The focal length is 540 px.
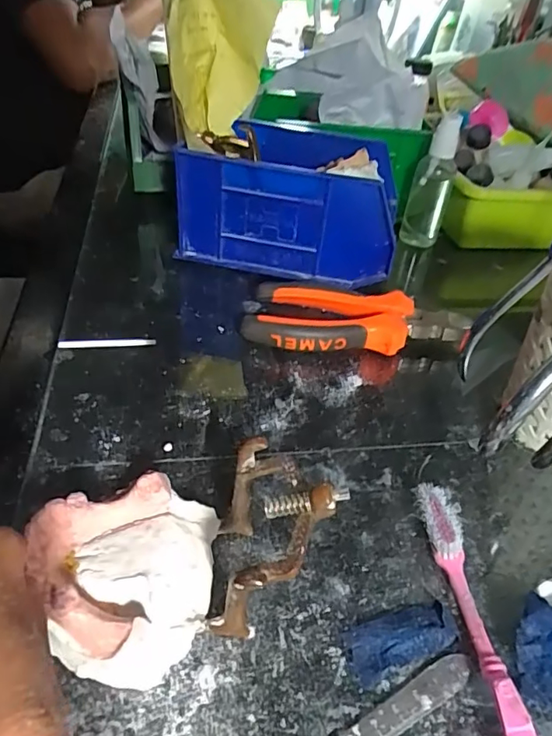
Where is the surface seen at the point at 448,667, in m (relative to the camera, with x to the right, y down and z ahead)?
(0.068, 0.118, 0.211)

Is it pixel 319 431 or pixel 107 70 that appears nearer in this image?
pixel 319 431

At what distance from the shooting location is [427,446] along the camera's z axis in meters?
0.307

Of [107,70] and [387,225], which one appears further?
[107,70]

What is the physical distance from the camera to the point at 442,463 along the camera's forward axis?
29.6 cm

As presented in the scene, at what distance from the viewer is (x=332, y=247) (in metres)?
0.406

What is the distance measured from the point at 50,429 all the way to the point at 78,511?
0.272 ft

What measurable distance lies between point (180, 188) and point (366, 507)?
0.282 metres

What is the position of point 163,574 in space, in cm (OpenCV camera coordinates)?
(-4.5, 8.3, 21.5)

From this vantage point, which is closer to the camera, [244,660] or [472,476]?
[244,660]

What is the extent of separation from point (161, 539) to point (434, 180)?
1.232 ft

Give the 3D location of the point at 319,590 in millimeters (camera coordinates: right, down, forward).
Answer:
(19, 97, 233)

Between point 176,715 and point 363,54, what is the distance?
0.554 metres

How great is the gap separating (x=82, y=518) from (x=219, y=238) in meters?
0.254

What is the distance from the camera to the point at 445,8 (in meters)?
0.927

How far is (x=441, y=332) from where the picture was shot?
368 mm

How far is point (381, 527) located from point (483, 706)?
81 millimetres

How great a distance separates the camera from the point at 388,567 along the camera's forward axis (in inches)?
9.67

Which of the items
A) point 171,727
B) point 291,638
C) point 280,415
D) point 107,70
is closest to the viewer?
point 171,727

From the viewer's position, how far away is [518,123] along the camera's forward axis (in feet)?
1.689

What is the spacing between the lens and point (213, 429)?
0.298 m

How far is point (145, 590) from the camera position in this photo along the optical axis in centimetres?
20.9

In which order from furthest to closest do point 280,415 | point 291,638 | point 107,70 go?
1. point 107,70
2. point 280,415
3. point 291,638
